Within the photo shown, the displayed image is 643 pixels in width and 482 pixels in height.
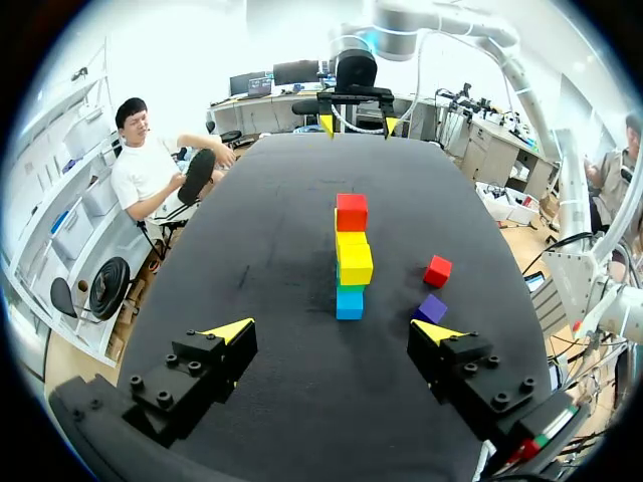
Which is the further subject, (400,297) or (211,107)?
(211,107)

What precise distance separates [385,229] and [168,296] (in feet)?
1.26

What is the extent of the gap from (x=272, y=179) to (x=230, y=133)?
217.1 centimetres

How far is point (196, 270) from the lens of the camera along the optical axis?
295 millimetres

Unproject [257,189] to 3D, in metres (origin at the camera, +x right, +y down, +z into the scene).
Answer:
(-0.167, -0.128, 0.448)

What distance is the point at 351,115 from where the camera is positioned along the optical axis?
87.99 inches

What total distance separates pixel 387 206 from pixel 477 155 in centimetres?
188.5

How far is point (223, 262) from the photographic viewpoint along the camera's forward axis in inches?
12.12

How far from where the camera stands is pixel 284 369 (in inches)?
8.15

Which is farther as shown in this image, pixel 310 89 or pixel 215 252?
pixel 310 89

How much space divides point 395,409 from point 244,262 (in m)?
0.29

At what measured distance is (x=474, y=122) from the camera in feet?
4.71

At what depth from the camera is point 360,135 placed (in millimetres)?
701

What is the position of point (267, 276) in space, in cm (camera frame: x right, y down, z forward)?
(-9.1, 4.4, 29.3)

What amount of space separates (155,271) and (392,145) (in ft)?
4.75

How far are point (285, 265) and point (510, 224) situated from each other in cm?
225.7

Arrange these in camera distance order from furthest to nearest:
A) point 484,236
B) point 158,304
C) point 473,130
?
point 473,130, point 484,236, point 158,304

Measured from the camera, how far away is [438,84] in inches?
76.49

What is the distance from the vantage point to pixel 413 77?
195.8 centimetres

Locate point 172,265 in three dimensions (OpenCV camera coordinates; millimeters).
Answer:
(-284, 35, 299)

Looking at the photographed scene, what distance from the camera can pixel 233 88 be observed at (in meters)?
2.26

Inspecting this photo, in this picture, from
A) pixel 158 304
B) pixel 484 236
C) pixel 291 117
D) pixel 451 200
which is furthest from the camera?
pixel 291 117
